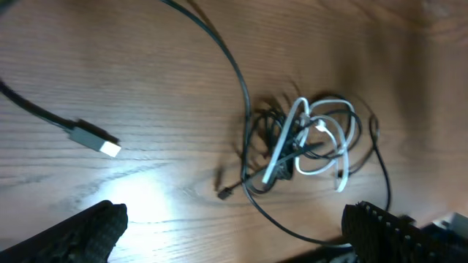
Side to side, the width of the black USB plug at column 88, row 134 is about 1.9 centimetres.
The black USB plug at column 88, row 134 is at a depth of 20.3 centimetres.
